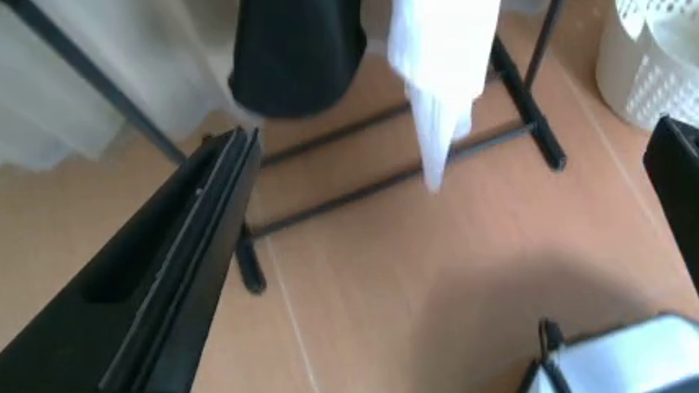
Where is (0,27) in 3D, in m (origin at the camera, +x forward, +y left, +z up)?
(0.928, 0.569, 0.282)

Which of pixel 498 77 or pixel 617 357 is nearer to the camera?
pixel 617 357

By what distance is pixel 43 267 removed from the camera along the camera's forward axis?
1.28 meters

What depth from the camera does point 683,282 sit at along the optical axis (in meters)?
1.08

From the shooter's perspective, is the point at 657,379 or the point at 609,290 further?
the point at 609,290

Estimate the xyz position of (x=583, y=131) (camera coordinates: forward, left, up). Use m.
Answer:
(1.253, -0.584, 0.160)

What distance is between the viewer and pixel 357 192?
4.154 ft

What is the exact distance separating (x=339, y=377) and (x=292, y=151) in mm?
537

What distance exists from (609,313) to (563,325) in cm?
10.3

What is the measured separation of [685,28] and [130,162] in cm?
142.8

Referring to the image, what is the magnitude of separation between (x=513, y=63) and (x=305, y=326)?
0.82 meters

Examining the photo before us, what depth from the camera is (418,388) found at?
1.10 m

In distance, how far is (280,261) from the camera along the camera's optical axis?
4.114ft

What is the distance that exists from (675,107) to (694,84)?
0.11 meters

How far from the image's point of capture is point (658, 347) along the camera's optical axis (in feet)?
2.79

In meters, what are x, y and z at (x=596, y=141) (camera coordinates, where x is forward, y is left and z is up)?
(1.238, -0.611, 0.134)

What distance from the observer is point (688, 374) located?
2.715 ft

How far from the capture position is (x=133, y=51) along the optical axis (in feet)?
3.46

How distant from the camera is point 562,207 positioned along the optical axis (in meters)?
1.19

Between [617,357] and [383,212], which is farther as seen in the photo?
[383,212]

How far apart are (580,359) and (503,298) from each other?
27.7 centimetres
